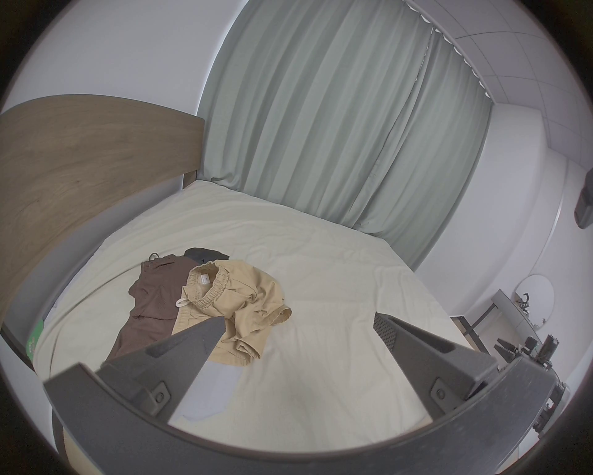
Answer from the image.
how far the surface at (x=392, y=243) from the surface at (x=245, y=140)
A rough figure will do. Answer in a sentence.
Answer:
Measured in 3D, the distance from the surface at (x=392, y=243) to the surface at (x=245, y=140) is 72 inches.
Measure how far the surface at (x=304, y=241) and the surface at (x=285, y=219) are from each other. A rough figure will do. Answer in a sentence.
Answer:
The distance of the surface at (x=304, y=241) from the surface at (x=285, y=219) is about 10 inches.
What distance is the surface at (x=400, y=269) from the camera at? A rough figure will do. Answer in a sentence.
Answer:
The picture puts the surface at (x=400, y=269) at a depth of 45 inches.
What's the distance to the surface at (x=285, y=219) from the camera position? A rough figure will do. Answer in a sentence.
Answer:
The surface at (x=285, y=219) appears at a camera distance of 44 inches.
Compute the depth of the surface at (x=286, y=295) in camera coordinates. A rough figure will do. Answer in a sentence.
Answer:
The surface at (x=286, y=295) sits 22 inches from the camera.
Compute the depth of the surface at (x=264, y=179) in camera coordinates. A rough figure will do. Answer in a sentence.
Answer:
The camera sees the surface at (x=264, y=179) at a depth of 50 inches.
